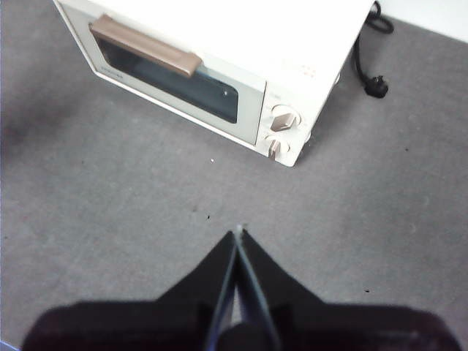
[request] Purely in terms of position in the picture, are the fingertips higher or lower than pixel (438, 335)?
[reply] Higher
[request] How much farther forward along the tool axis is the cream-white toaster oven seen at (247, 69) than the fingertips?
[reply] Roughly 254 mm
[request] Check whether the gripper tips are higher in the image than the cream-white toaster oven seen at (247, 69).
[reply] No
